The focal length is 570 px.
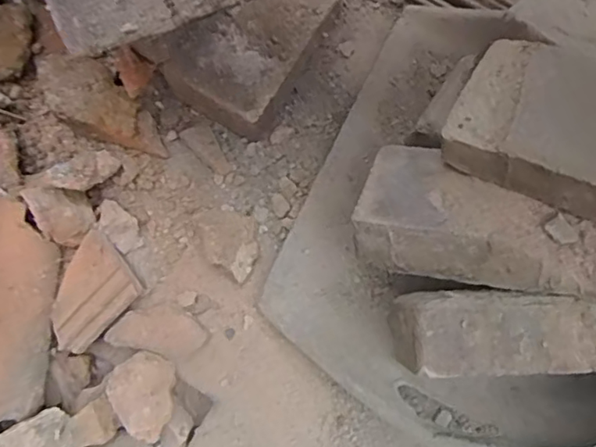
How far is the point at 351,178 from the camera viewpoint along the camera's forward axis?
57.3 cm

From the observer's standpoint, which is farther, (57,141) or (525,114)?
(57,141)

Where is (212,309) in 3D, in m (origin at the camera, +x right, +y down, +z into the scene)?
(-0.083, 0.083, 0.554)

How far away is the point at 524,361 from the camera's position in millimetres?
442

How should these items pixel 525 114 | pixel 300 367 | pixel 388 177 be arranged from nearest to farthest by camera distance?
pixel 525 114 < pixel 388 177 < pixel 300 367

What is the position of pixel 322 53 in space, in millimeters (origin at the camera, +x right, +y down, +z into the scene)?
(26, -182, 616)

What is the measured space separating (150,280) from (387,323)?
0.23 meters

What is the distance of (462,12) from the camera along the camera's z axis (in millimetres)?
599

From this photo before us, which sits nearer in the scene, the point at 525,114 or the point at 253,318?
the point at 525,114

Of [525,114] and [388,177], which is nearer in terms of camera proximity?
[525,114]

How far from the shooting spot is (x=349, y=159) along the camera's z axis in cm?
57.5

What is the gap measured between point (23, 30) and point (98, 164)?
0.506 feet

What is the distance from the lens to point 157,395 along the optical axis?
0.51 m

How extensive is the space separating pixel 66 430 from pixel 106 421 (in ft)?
0.16

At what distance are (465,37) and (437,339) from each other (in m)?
0.33

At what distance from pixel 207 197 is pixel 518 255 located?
301mm

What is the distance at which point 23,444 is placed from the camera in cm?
52.1

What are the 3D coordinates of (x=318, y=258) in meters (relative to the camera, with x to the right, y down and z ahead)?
(0.020, 0.034, 0.558)

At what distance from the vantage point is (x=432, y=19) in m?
0.60

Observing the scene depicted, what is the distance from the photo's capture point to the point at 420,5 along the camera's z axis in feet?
1.99

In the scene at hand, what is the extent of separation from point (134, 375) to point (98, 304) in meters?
0.08

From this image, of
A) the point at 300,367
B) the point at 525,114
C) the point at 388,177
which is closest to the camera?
the point at 525,114

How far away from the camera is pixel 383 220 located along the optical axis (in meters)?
0.46
